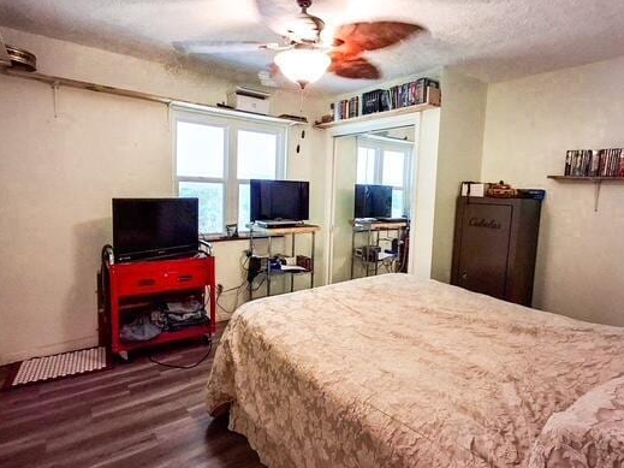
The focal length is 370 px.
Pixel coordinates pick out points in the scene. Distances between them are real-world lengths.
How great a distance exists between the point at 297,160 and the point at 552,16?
2.59m

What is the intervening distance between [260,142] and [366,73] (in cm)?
131

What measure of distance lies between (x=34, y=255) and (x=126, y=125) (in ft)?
3.93

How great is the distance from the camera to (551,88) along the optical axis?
2.88 meters

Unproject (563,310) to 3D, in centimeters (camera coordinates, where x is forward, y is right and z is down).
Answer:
(291, 204, 62)

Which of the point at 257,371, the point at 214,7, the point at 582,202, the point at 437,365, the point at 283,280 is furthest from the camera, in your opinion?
the point at 283,280

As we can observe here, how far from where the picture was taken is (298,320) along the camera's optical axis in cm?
184

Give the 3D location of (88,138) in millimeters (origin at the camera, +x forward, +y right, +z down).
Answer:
(2878, -1727, -739)

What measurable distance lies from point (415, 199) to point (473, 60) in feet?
3.85

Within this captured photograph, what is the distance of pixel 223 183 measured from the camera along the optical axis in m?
3.66

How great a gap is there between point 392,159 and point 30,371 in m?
4.38

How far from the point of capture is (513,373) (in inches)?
53.6

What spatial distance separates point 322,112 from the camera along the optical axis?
4.18 m

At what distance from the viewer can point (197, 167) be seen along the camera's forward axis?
11.5ft

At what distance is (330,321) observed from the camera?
72.8 inches

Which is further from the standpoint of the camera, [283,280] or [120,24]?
[283,280]

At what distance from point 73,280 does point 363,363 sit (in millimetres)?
2560

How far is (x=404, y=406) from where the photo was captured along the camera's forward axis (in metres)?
1.15

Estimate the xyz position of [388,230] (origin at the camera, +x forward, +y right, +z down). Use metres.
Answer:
(4.92, 1.05, -0.05)

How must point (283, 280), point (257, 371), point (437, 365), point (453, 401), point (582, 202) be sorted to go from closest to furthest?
1. point (453, 401)
2. point (437, 365)
3. point (257, 371)
4. point (582, 202)
5. point (283, 280)

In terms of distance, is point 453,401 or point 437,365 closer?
point 453,401

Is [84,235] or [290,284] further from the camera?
[290,284]

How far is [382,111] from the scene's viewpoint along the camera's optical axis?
10.7 ft
